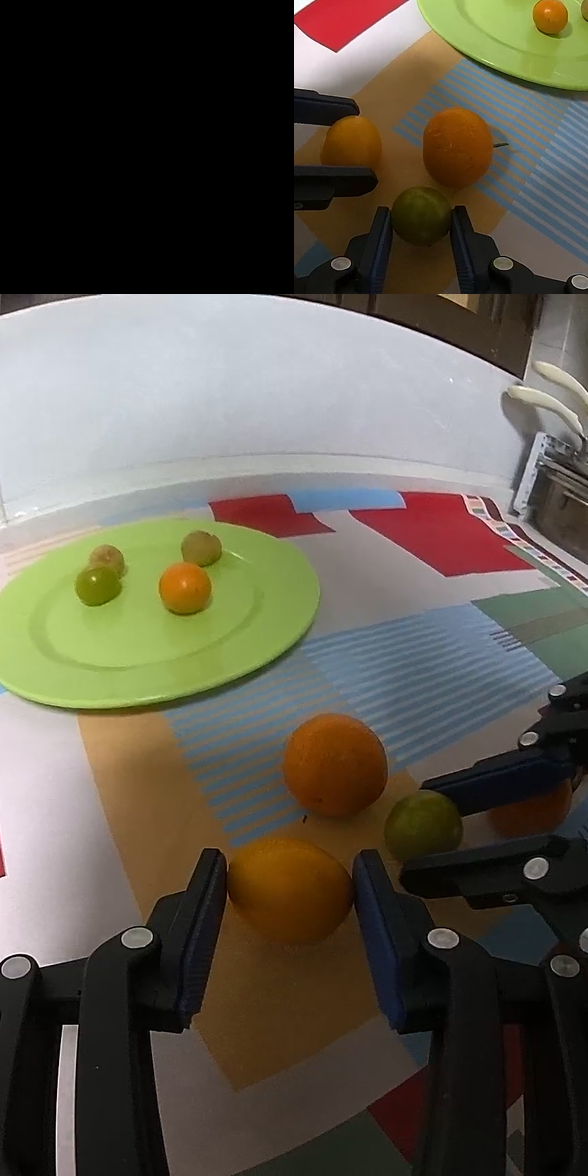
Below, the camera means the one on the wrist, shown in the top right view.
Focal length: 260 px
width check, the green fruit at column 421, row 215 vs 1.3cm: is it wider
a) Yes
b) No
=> a
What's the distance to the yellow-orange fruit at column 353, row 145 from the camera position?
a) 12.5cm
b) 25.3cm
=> a
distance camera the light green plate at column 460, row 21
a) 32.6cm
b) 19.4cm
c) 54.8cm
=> b
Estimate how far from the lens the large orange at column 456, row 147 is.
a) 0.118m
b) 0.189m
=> a
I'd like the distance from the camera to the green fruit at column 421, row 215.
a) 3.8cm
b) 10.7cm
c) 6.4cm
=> b
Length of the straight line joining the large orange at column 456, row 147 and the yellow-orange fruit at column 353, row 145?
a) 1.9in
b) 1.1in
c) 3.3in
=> a
